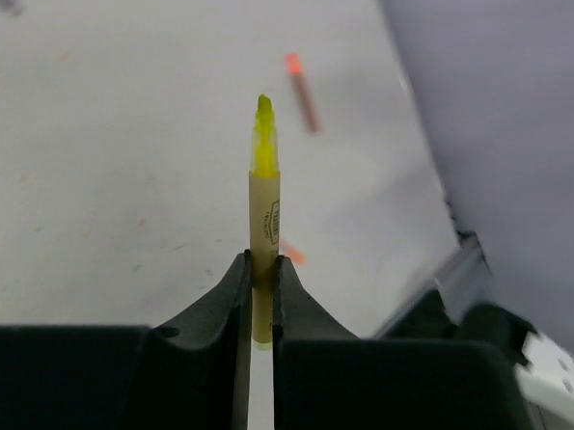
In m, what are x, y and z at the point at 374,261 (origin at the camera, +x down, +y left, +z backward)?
(0.064, -0.121, -0.521)

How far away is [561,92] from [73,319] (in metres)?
0.668

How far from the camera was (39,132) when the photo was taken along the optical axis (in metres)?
0.289

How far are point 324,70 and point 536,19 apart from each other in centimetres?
31.3

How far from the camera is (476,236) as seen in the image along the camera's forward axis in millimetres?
713

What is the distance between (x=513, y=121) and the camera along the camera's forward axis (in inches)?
23.61

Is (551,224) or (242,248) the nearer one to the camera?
(242,248)

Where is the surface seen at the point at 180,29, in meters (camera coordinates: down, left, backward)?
(-0.189, 0.108, -0.382)

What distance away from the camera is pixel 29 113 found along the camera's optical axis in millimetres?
287

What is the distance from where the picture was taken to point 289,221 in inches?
17.15

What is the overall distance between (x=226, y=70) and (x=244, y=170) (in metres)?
0.110

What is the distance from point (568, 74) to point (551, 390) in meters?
0.423

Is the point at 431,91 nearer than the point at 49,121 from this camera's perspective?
No

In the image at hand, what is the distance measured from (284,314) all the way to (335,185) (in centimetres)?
41.5

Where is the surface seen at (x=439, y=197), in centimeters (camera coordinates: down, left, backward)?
(-3.1, -26.5, -65.7)

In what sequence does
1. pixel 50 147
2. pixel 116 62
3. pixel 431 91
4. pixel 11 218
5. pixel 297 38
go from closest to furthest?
pixel 11 218, pixel 50 147, pixel 116 62, pixel 297 38, pixel 431 91

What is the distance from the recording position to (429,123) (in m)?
0.695

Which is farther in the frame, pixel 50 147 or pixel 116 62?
pixel 116 62

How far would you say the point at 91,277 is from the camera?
0.298 m

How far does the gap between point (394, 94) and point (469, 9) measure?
168mm

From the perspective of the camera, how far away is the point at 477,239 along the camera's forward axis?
0.713 metres

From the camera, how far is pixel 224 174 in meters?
0.390

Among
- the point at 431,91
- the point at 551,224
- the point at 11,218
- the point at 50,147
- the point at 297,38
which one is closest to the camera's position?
the point at 11,218
